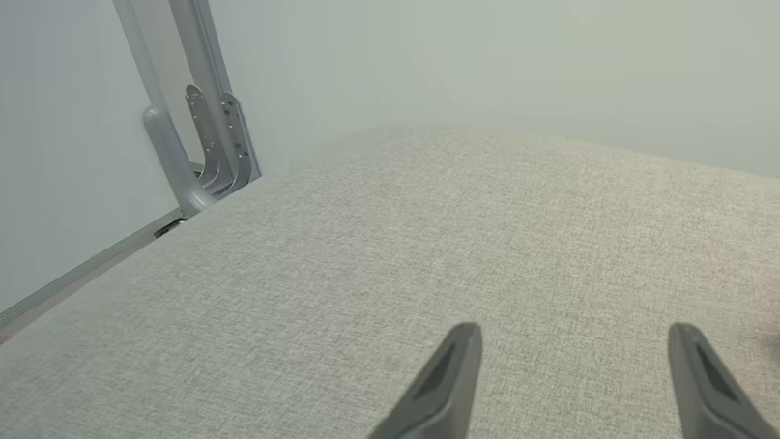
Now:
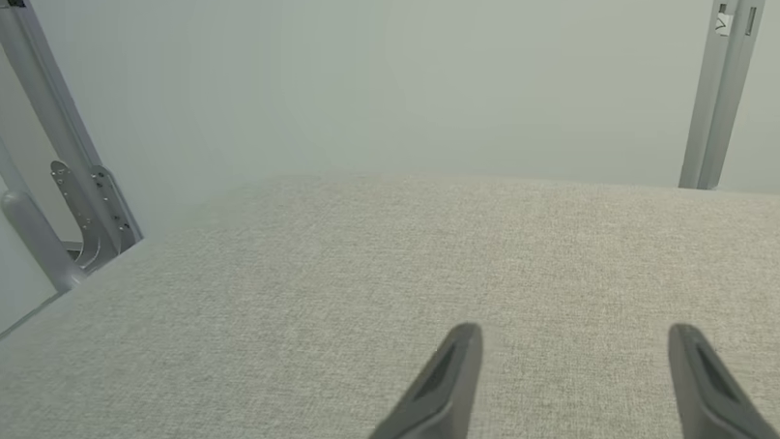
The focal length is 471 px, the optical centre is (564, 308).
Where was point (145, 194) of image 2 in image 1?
[265, 126]
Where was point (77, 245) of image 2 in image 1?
[200, 166]
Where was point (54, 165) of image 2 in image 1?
[189, 89]
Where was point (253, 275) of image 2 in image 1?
[399, 209]
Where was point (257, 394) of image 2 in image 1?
[412, 317]
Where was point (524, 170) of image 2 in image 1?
[627, 145]
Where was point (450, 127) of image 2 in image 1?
[562, 93]
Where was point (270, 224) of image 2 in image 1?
[408, 165]
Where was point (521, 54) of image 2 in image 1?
[646, 27]
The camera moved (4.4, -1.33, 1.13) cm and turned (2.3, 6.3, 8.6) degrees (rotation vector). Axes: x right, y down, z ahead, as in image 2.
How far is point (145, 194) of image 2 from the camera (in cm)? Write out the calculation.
Same point in image 1: (265, 126)
Lens distortion: too large to triangulate
Estimated depth ≈ 79.7 cm
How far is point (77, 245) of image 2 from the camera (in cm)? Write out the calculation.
Same point in image 1: (200, 166)
Lens distortion: too large to triangulate
Estimated depth ≈ 78.4 cm
